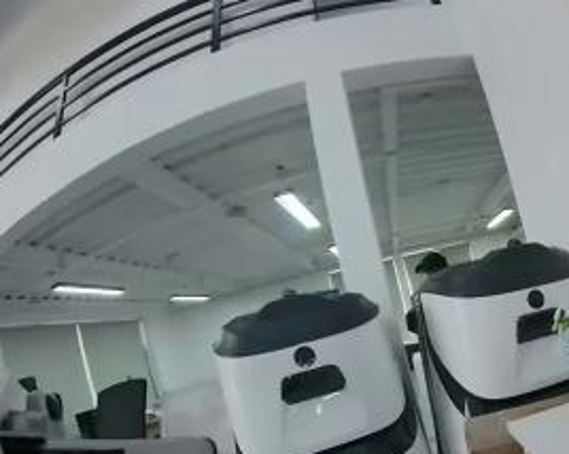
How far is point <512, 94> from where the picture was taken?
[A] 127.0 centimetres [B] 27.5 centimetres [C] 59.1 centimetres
A
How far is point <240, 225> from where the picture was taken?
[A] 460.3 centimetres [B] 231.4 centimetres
A
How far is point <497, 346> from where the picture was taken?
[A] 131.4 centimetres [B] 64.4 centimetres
B
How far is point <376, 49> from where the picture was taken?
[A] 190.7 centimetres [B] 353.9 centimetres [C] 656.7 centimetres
A
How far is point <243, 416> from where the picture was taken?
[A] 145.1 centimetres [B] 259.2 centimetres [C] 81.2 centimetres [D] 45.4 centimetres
C
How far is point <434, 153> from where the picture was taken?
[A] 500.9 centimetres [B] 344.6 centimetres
B
